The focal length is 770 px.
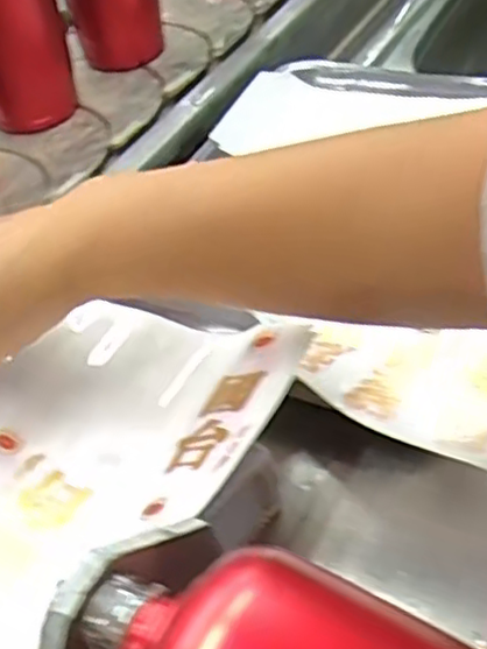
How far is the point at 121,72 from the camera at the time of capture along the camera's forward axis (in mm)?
717

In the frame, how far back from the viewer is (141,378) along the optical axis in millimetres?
411

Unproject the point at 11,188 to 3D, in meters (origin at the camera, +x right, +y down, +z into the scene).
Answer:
(-0.179, -0.104, 0.599)

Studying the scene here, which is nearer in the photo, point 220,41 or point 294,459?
point 294,459

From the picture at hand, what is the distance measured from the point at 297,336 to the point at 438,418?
77mm

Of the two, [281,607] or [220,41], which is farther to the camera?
[220,41]

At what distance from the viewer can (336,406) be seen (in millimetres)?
387

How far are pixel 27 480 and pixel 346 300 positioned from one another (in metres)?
0.17

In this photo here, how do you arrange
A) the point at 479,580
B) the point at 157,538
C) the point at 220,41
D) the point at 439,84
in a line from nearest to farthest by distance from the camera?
the point at 157,538, the point at 479,580, the point at 439,84, the point at 220,41

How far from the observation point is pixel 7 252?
0.34 meters

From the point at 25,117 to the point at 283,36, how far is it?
9.70 inches

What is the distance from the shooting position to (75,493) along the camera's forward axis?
0.35m

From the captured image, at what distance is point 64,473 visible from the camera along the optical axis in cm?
36.5

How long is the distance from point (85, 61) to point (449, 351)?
506 millimetres

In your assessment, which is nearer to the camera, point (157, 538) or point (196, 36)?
point (157, 538)

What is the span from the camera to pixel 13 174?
2.022 feet

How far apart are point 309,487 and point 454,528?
0.248 feet

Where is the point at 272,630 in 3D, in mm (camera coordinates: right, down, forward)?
(8, 86, 211)

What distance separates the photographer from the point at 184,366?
40.3 centimetres

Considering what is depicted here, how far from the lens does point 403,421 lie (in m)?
0.37

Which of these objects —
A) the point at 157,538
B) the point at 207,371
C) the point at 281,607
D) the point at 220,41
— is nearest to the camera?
the point at 281,607

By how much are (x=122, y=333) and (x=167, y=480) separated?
4.61 inches

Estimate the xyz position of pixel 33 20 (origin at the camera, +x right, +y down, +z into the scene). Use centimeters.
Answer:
(-16.5, -23.8, 61.6)
